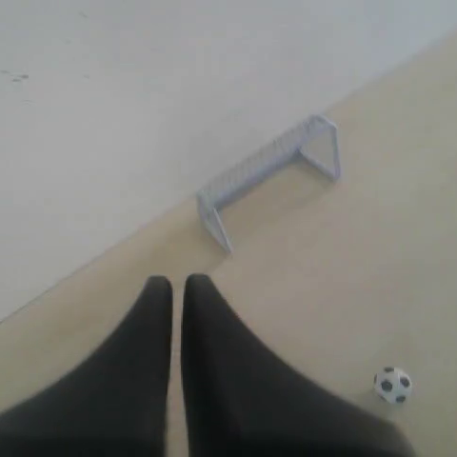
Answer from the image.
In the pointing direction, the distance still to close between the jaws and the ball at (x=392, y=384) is 27 centimetres.
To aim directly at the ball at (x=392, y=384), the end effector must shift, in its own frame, down.
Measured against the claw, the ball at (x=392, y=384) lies right.
